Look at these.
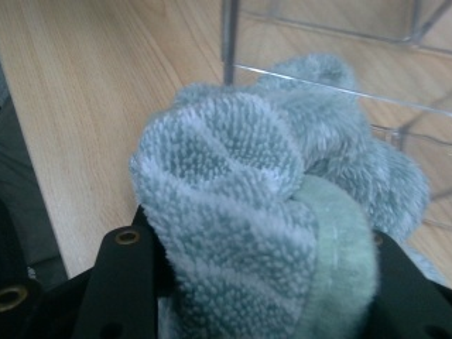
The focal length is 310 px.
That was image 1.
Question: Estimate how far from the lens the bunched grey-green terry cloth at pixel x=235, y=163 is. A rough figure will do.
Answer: About 8 centimetres.

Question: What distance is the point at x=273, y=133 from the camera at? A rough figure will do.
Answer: About 8 centimetres.

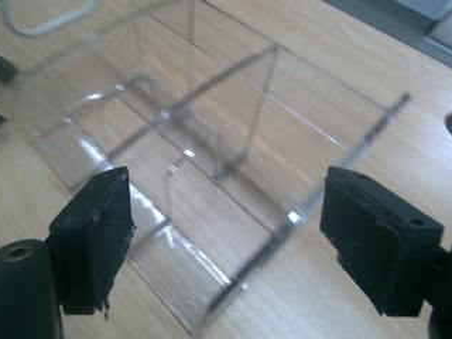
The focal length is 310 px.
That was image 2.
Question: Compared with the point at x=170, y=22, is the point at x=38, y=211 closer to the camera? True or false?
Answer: True.

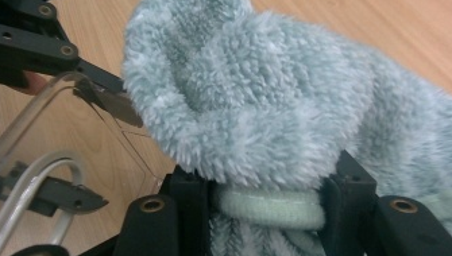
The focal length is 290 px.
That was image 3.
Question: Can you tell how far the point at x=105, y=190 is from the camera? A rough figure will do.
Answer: About 24 centimetres.

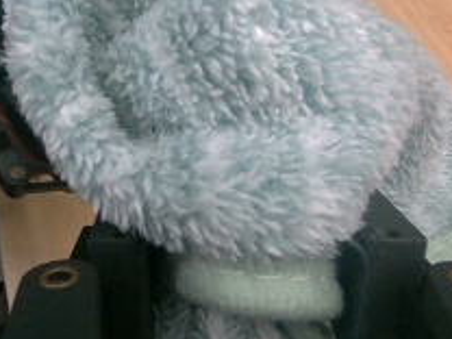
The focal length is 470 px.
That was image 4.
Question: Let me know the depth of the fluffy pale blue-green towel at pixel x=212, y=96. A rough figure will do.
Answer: About 9 centimetres.

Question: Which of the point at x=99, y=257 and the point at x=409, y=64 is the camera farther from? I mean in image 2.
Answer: The point at x=409, y=64.

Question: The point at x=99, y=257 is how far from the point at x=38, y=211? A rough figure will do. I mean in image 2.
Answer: About 22 centimetres.

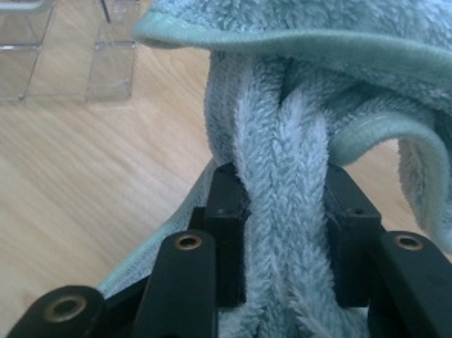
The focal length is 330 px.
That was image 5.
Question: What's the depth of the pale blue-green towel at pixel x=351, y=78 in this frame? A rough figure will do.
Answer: About 9 centimetres.

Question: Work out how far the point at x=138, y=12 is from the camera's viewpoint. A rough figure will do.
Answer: About 39 centimetres.

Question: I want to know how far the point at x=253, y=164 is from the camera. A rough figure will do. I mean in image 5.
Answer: About 9 centimetres.

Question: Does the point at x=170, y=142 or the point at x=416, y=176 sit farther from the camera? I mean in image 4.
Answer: The point at x=416, y=176.

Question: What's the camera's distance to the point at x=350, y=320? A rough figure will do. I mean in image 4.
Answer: About 8 centimetres.

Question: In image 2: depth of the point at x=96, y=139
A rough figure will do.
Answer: About 29 centimetres.

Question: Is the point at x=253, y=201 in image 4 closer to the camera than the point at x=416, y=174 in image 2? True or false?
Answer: True.

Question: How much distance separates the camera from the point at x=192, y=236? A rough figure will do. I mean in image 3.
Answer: About 8 centimetres.

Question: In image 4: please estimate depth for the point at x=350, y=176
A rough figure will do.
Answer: About 8 centimetres.

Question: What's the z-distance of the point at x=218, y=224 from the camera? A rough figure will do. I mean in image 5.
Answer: About 8 centimetres.

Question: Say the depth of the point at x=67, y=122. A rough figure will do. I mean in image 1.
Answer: About 16 centimetres.

